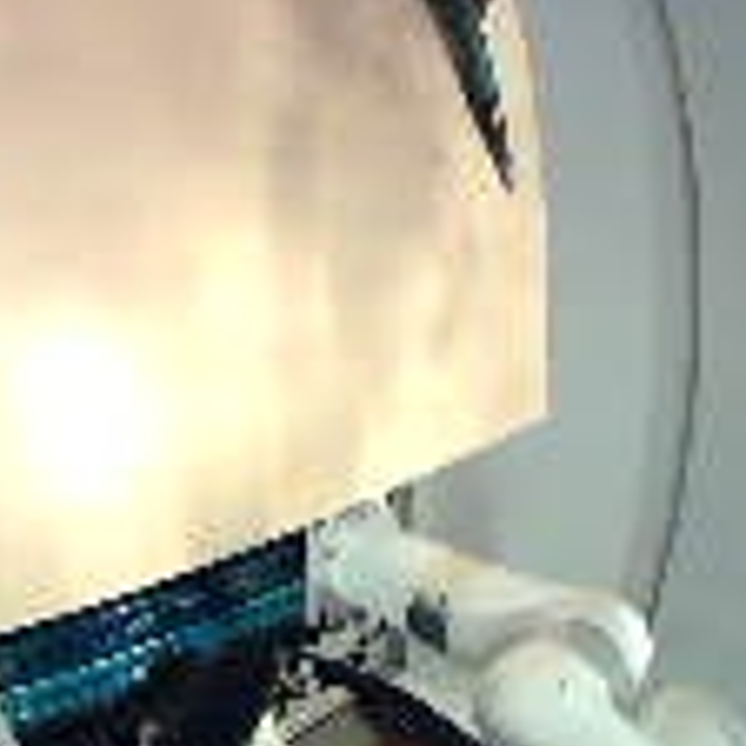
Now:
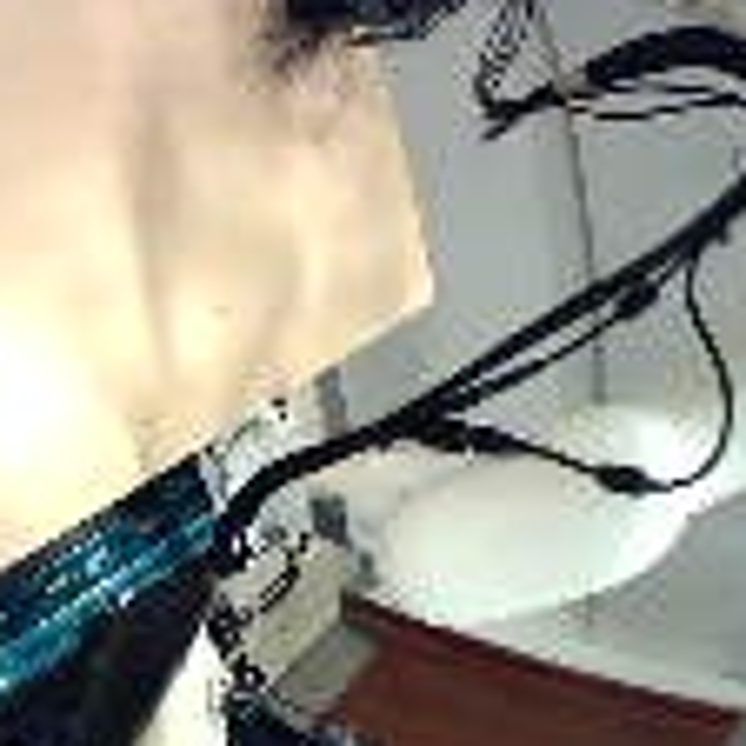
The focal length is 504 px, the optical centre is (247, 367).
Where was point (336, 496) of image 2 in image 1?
[440, 599]
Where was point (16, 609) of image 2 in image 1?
[90, 636]
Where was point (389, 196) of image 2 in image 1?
[525, 305]
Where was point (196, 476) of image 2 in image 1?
[299, 546]
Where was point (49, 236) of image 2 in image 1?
[228, 288]
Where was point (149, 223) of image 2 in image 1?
[319, 293]
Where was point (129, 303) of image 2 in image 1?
[285, 368]
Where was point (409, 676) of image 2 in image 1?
out of view
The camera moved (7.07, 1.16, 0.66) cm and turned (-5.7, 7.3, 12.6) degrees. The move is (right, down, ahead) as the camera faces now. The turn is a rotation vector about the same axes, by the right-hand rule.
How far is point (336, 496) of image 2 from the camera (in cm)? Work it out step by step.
Same point in image 1: (440, 599)
Lens distortion: too large to triangulate
Estimated depth ≈ 43.1 cm
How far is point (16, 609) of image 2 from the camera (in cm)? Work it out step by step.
Same point in image 1: (90, 636)
Lens distortion: too large to triangulate
Estimated depth ≈ 39.5 cm
